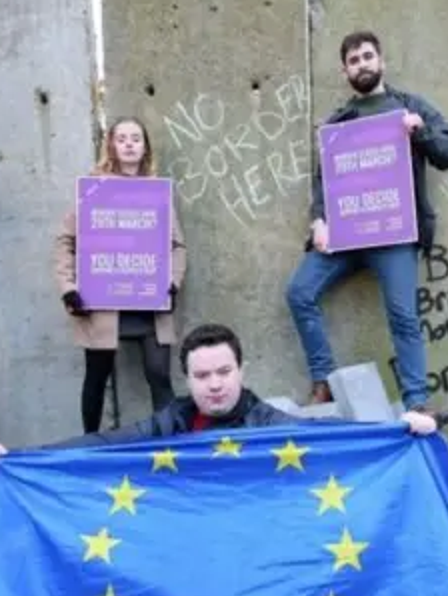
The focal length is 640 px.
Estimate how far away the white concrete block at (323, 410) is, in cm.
343.2
